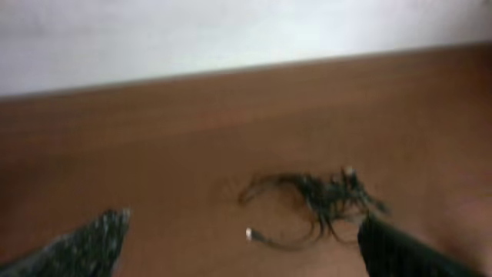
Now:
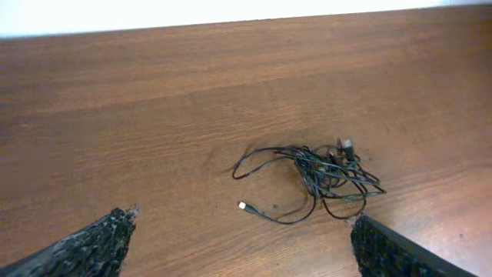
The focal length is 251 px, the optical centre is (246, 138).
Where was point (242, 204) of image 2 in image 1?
[249, 230]
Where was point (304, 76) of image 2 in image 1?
[305, 112]
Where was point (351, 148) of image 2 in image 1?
[354, 173]
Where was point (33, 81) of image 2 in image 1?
[66, 122]
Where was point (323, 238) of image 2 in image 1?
[333, 267]
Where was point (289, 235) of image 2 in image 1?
[297, 264]
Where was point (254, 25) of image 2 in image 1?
[257, 71]
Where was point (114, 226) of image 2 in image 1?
on the gripper
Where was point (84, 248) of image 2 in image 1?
on the gripper
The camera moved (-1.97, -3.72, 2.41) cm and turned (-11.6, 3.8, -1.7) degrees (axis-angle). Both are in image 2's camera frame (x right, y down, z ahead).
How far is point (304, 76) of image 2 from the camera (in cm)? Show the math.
In image 1: (305, 112)
Lens distortion: small
Without the rotation = (305, 112) rotated by (11.6, -3.8, 1.7) degrees = (291, 61)
Disparity in y = 61 - 76 = -15 px
Pixels from centre = 61 - 138 = -77 px
Depth = (focal length × move down - pixels from centre × move ahead) / disparity = (251 × (-3.72) - (-77) × 2.41) / (-15) = (-933.72 - (-185.57)) / (-15) = -748.15 / (-15) = 49.9 cm
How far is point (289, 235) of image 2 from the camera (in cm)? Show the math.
In image 1: (297, 264)
Lens distortion: small
Without the rotation = (297, 264) rotated by (11.6, -3.8, 1.7) degrees = (274, 206)
Disparity in y = 206 - 235 = -29 px
Pixels from centre = 206 - 138 = 68 px
Depth = (focal length × move down - pixels from centre × move ahead) / disparity = (251 × (-3.72) - 68 × 2.41) / (-29) = (-933.72 - 163.88) / (-29) = -1097.6 / (-29) = 37.8 cm
